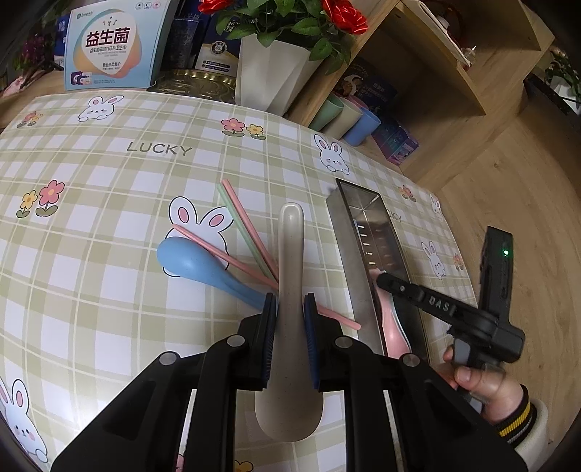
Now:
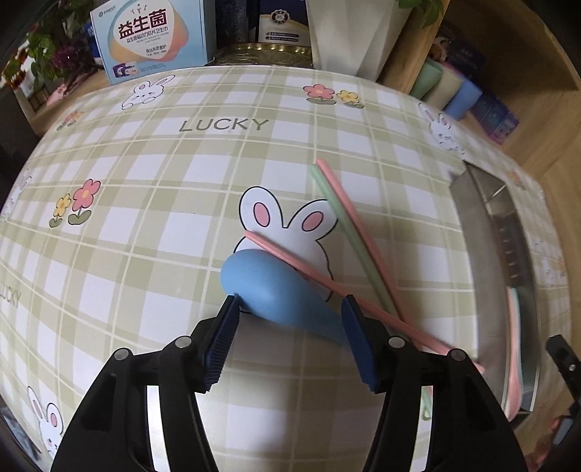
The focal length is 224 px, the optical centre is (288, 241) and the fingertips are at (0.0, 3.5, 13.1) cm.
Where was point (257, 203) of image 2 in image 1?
[180, 207]
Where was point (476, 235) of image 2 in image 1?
[344, 233]
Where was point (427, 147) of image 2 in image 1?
[313, 170]
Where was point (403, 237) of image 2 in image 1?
[281, 232]
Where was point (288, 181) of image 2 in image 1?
[201, 194]
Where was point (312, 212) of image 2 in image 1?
[216, 215]
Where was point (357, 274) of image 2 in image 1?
[246, 254]
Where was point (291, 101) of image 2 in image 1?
[210, 132]
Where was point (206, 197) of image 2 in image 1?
[146, 202]
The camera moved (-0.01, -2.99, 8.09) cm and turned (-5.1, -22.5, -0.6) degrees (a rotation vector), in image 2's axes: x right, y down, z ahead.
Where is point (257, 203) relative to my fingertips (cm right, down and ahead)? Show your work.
Match in image 1: (180, 207)
Lens distortion: too large to triangulate
Depth by eye ~ 16.2 cm
Right of the camera = (x - centre x) * depth / focal length = (257 - 288) * 16.2 / 224 = -2.2 cm
Down from the camera = (y - centre y) * depth / focal length = (203 - 241) * 16.2 / 224 = -2.7 cm
From the fingertips = (right, down, depth) - fingertips = (-2.2, -2.7, 16.2) - (0.0, 3.5, 13.1) = (-2.2, -6.2, 3.1) cm
Would the fingertips close on that exact spot? no
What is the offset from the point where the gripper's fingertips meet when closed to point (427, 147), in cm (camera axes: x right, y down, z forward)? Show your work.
Match in image 1: (313, 170)
Lens distortion: too large to triangulate
Depth by eye ~ 22.7 cm
Right of the camera ~ 17.7 cm
Down from the camera ~ -12.0 cm
From the fingertips = (right, down, depth) - fingertips = (17.7, -12.0, 22.7) - (0.0, 3.5, 13.1) = (17.7, -15.5, 9.6) cm
Would the fingertips close on that exact spot? no
